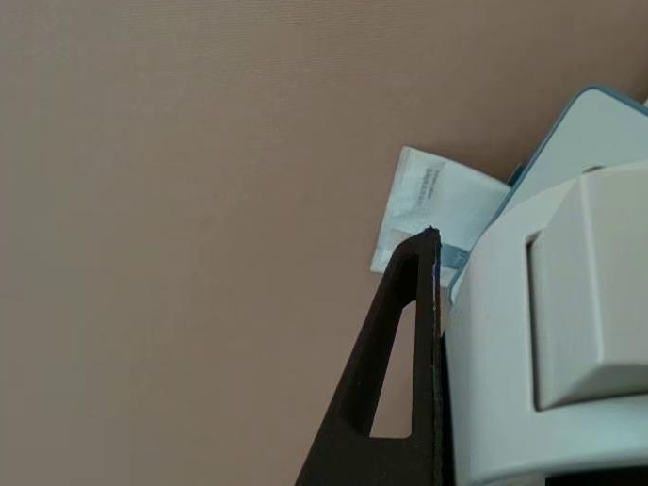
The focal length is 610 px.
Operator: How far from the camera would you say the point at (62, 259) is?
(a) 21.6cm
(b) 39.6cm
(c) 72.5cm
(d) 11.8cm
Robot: (b)
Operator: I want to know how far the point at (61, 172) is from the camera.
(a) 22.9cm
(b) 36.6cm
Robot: (b)
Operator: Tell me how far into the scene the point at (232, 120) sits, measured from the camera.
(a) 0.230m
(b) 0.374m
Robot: (b)
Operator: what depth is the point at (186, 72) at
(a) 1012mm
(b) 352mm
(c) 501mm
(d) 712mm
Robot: (b)
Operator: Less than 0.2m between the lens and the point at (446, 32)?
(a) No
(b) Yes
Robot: (a)
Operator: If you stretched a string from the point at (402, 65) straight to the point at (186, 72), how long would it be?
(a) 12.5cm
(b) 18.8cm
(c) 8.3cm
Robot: (a)
